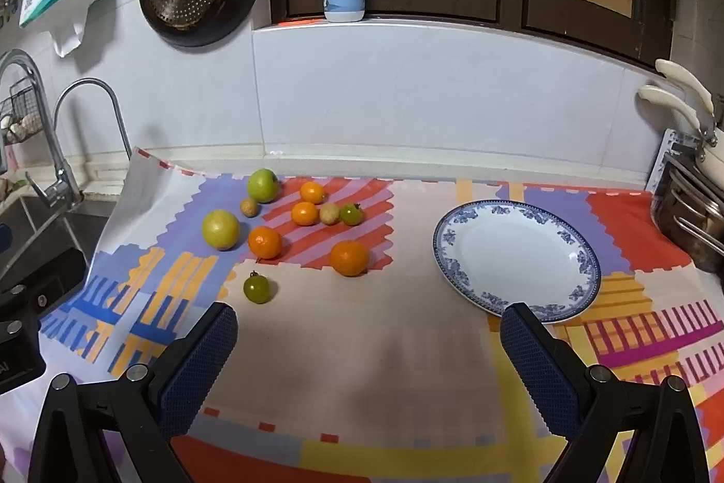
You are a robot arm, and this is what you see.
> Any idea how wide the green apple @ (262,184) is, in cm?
4.9 centimeters.
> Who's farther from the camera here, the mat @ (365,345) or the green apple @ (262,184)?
The green apple.
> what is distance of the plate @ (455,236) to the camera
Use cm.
37.5 centimeters.
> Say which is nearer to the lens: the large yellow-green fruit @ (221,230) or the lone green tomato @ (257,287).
The lone green tomato.
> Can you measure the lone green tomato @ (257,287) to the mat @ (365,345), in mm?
119 millimeters.
